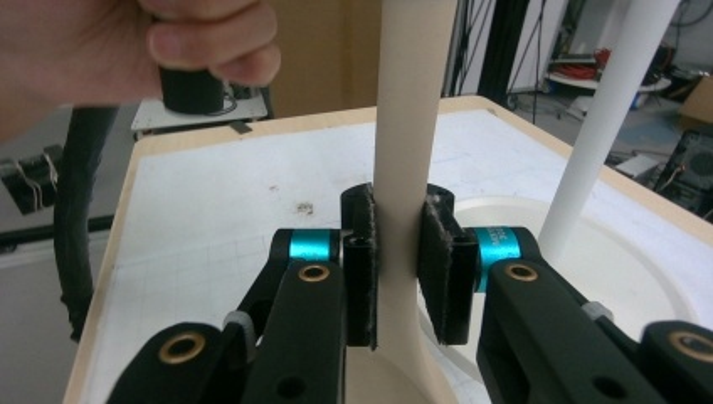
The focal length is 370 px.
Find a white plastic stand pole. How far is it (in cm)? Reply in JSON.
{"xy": [607, 118], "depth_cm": 20.6}
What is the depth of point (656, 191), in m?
1.392
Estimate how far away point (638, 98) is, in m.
2.364
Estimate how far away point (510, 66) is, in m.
1.323
